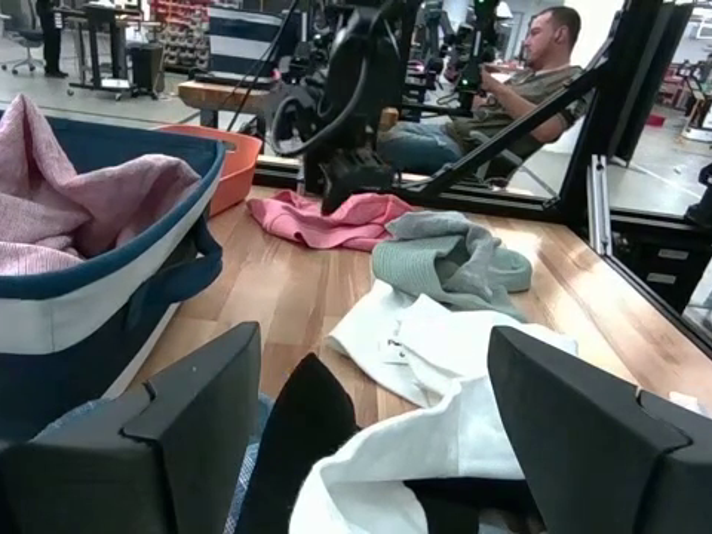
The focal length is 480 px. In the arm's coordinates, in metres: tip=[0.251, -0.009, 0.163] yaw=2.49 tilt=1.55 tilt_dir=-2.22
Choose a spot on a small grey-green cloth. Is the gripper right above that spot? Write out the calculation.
Small grey-green cloth: at (445, 261)
Where the gripper would land: below the image
Gap right in the image ~ 0.116 m
Gap up in the image ~ 0.363 m
Image right, in the arm's axes = (cos(yaw), sin(yaw)) = (cos(2.49), sin(2.49)) = (-0.795, 0.606)
Image up, in the arm's axes = (-sin(yaw), cos(yaw)) = (-0.606, -0.795)
Move = gap right * image right + gap up * image up = 0.116 * (-0.795, 0.606) + 0.363 * (-0.606, -0.795) = (-0.312, -0.218) m
Target = tip + move = (0.251, -0.009) + (-0.312, -0.218) = (-0.061, -0.227) m
Distance to move = sqrt((-0.312)**2 + (-0.218)**2) = 0.381 m
Lined up (within 0.02 m)? 0.381 >= 0.02, so no
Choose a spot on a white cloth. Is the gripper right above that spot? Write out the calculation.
White cloth: at (416, 343)
Where the gripper would land: below the image
Gap right in the image ~ 0.067 m
Gap up in the image ~ 0.221 m
Image right, in the arm's axes = (cos(yaw), sin(yaw)) = (cos(2.49), sin(2.49)) = (-0.795, 0.606)
Image up, in the arm's axes = (-sin(yaw), cos(yaw)) = (-0.606, -0.795)
Move = gap right * image right + gap up * image up = 0.067 * (-0.795, 0.606) + 0.221 * (-0.606, -0.795) = (-0.187, -0.135) m
Target = tip + move = (0.251, -0.009) + (-0.187, -0.135) = (0.064, -0.144) m
Distance to move = sqrt((-0.187)**2 + (-0.135)**2) = 0.231 m
Lined up (within 0.02 m)? 0.231 >= 0.02, so no
